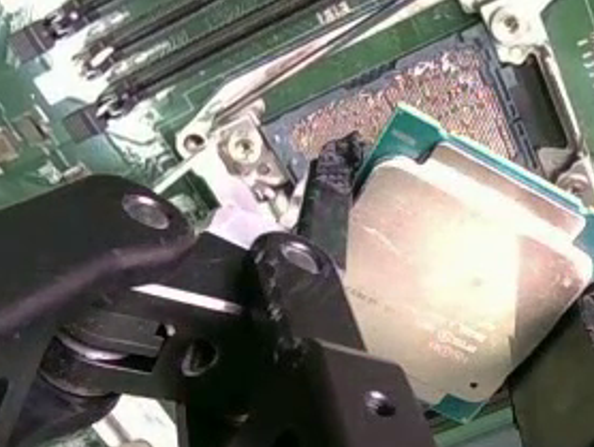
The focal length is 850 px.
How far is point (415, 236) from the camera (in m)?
0.14
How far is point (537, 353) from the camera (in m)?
0.15
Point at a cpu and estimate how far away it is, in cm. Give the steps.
Pixel: (471, 270)
Opposite edges: (351, 215), (549, 328)
Span in the image = sqrt((549 - 351)**2 + (328 - 215)**2) = 228 px
Physical span ~ 3.9 cm
Depth = focal length * physical span / span in the image = 850 * 3.9 / 228 = 14.5 cm
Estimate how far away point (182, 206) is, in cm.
22.0
